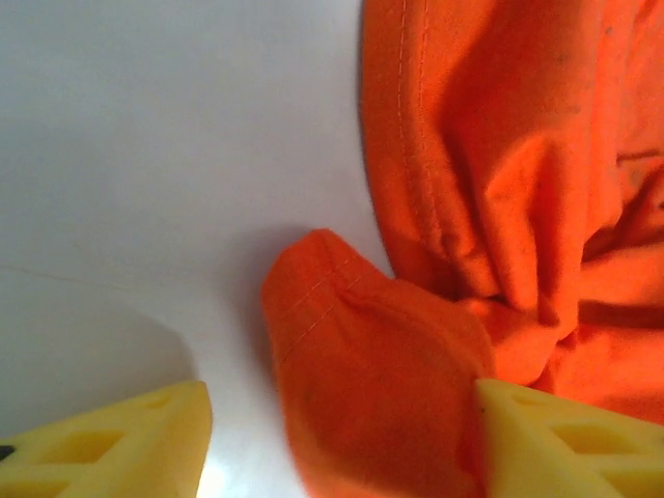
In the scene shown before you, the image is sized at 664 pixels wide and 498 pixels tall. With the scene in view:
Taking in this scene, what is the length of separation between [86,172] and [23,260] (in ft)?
0.07

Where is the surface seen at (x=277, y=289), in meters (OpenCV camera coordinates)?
(-0.013, 0.010, 0.099)

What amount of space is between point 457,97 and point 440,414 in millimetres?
84

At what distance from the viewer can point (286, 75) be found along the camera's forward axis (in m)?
0.10

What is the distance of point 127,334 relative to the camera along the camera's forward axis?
8.7 cm

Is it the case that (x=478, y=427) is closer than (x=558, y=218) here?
Yes

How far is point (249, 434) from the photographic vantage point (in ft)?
0.36

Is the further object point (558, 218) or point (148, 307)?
point (558, 218)

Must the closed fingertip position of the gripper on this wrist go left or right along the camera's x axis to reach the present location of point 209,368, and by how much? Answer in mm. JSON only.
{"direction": "left", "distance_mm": 32}

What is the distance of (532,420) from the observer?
70mm

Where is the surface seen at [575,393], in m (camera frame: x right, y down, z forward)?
(0.108, 0.065, 0.179)

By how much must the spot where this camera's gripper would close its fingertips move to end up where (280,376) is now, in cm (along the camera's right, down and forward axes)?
(-1.4, -0.5, 0.2)

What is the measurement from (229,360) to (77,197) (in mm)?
51

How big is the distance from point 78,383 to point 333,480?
0.192 feet

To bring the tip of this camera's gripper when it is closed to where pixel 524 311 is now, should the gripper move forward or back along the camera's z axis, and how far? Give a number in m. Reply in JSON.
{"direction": "forward", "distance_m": 0.028}

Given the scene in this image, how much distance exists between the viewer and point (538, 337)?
120 millimetres

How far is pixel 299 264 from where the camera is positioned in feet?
0.33

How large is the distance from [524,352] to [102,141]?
12.0 centimetres

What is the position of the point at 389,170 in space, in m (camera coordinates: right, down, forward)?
(0.016, -0.022, 0.114)

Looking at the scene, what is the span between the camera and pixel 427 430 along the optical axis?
3.52 inches

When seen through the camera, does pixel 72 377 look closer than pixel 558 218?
Yes

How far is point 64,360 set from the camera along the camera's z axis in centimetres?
8.1

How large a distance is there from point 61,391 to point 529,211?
12.3 cm

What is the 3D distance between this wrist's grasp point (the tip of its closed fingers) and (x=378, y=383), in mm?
10

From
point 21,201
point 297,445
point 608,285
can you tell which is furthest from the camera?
point 608,285

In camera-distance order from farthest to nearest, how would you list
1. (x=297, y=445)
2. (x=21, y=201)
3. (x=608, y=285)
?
1. (x=608, y=285)
2. (x=297, y=445)
3. (x=21, y=201)

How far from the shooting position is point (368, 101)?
0.11m
